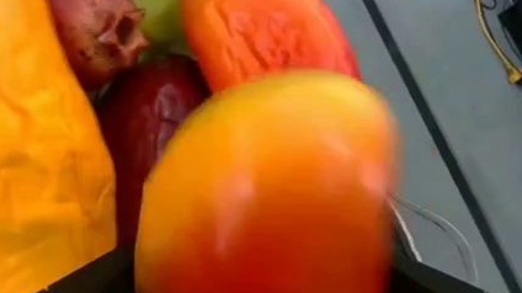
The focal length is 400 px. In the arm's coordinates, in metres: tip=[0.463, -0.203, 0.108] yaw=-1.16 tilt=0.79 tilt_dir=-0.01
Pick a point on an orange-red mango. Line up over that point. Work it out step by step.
Orange-red mango: at (269, 243)
Spot straight below the gripper: (252, 257)
Error right in the image: about -0.012 m, after correcting for the viewing angle (in raw pixels, the point is right of the landing spot)
Error up in the image: about -0.002 m
Image right, in the arm's axes = (cos(yaw), sin(yaw)) = (cos(-1.16), sin(-1.16)) = (0.399, -0.917)
Image up, in the arm's axes = (-sin(yaw), cos(yaw)) = (0.917, 0.399)
Move = error right * image right + error up * image up = -0.012 * (0.399, -0.917) + (-0.002) * (0.917, 0.399) = (-0.007, 0.010) m
Target = tip + move = (0.463, -0.203) + (-0.007, 0.010) = (0.456, -0.193) m
Length of the move = sqrt((-0.007)^2 + 0.010^2) = 0.012 m
Lined up before moving (within 0.02 m)? 0.012 < 0.02, so yes
